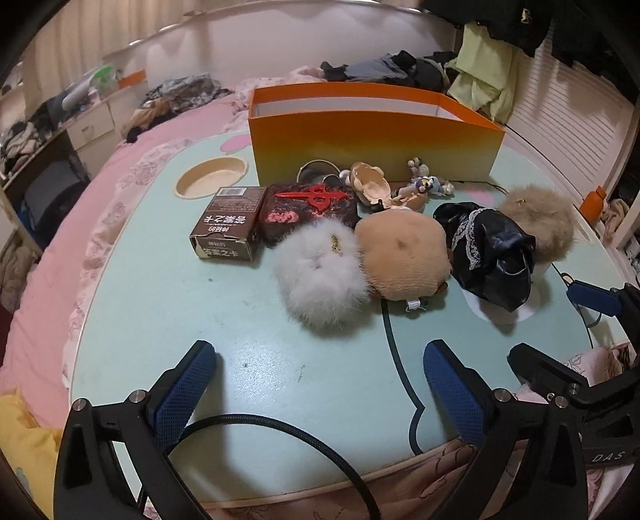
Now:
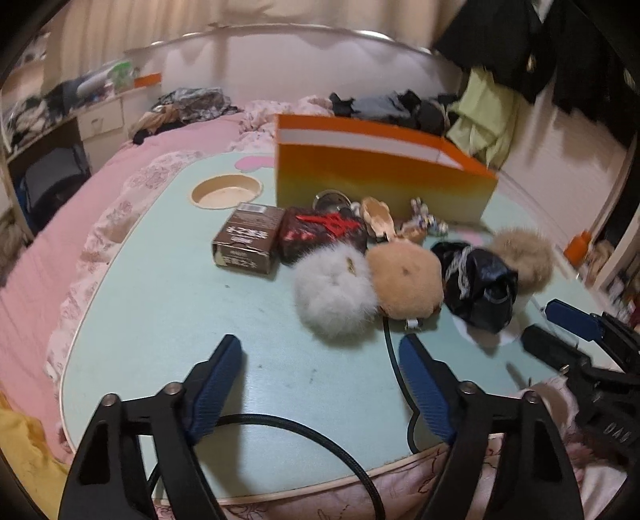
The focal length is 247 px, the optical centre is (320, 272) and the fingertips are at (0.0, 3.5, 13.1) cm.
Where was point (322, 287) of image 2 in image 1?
[302, 273]
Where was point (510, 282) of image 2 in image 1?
[526, 250]
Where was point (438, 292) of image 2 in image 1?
[442, 265]
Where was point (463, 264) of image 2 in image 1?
[471, 230]
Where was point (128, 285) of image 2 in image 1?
[119, 290]
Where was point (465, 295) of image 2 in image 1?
[476, 266]
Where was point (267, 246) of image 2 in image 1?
[245, 232]
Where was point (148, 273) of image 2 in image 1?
[136, 275]
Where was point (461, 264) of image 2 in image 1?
[468, 230]
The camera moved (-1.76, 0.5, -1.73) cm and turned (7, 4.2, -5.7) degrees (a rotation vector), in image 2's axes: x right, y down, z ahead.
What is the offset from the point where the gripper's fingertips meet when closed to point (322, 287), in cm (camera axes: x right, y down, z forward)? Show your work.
Match in image 1: (302, 273)
Lens distortion: small
With the camera's turn undone = (302, 273) rotated by (-7, -4.2, 5.7) degrees = (282, 301)
Shift in x = 282 − 322 = -40 px
Pixels from centre = 282 − 320 = -38 px
Depth = (focal length × move right − pixels from centre × move ahead) / shift = (247 × (-1.76) − (-38) × (-1.73)) / (-40) = (-434.72 − 65.74) / (-40) = -500.46 / (-40) = 12.5 cm
Right of the camera = (x − centre x) × depth / focal length = (322 − 320) × 12.5 / 247 = 0.1 cm
Down from the camera = (y − centre y) × depth / focal length = (287 − 272) × 12.5 / 247 = 0.8 cm
From the fingertips = (right, down, depth) − fingertips = (0.1, 0.8, 12.5) − (0.0, 3.5, 13.1) = (0.1, -2.7, -0.6) cm
Is that point where the fingertips would close? no
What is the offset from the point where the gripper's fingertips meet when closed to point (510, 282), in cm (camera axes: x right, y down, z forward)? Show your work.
Match in image 1: (526, 250)
Lens distortion: too large to triangulate
Estimated depth ≈ 12.0 cm
Right of the camera ≈ 11.8 cm
Down from the camera ≈ 0.6 cm
From the fingertips = (right, down, depth) − fingertips = (11.8, 0.6, 12.0) − (0.0, 3.5, 13.1) = (11.8, -2.9, -1.1) cm
Is that point where the fingertips would close? no
